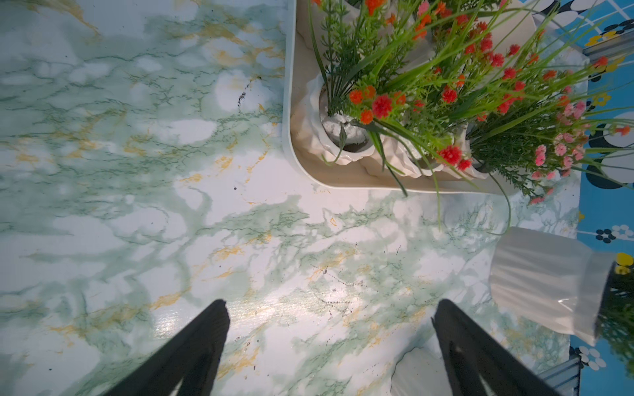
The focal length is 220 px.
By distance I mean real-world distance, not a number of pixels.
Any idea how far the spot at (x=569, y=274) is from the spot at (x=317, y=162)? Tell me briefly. Roughly 28.0 centimetres in a straight line.
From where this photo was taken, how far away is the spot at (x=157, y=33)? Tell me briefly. The depth is 21.4 centimetres.
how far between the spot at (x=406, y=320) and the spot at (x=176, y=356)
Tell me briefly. About 36.4 centimetres, straight-line.
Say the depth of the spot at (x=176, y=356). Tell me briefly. It's roughly 6.6 centimetres from the lens.
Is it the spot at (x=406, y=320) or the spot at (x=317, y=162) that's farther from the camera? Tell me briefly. The spot at (x=406, y=320).
